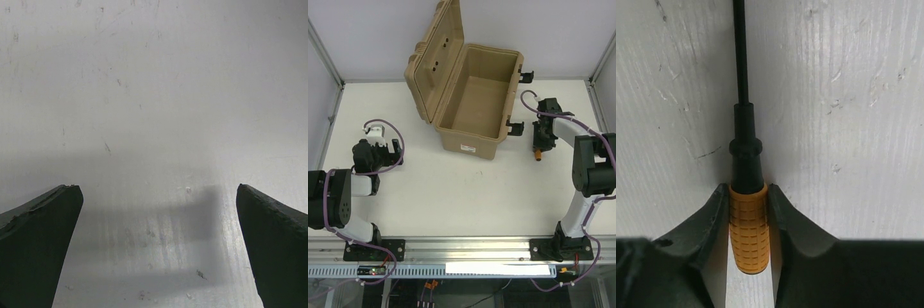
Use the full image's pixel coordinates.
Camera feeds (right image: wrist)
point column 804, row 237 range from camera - 3.1 in.
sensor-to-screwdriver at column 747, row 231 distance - 5.5 in.
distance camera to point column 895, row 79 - 4.9 in.
